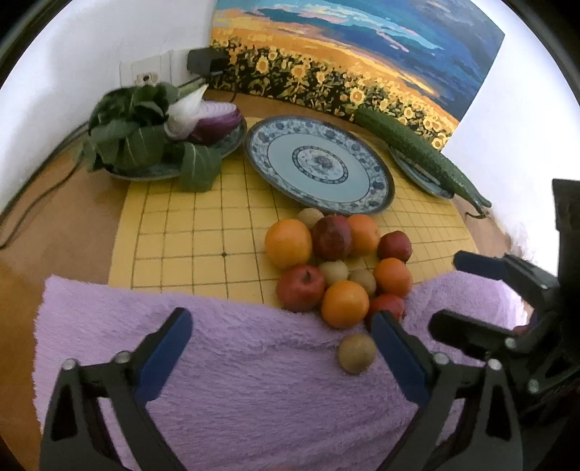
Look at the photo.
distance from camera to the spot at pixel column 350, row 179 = 9 inches
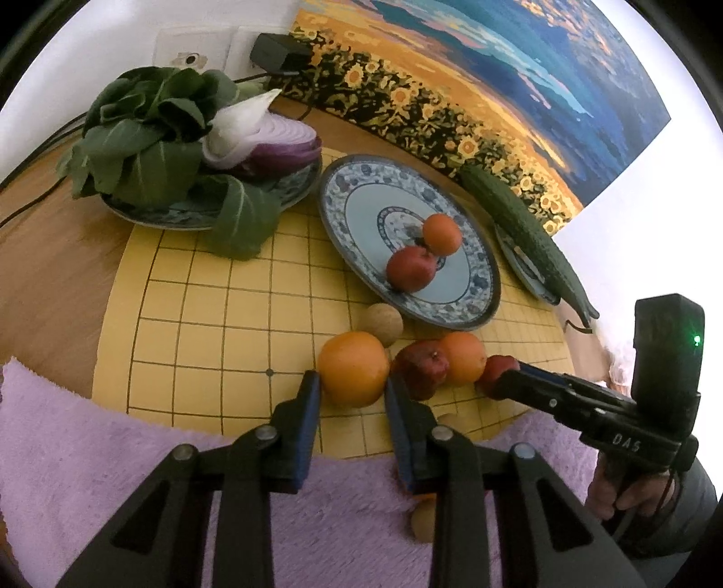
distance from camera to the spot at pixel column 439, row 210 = 10 inches
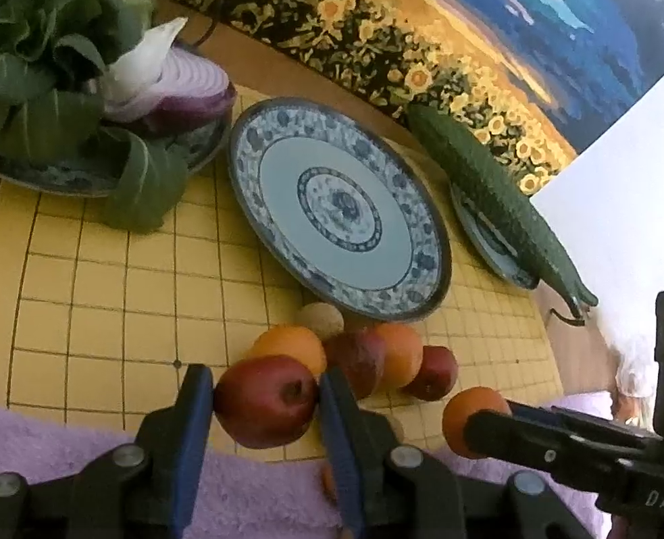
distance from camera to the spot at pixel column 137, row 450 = 3 inches
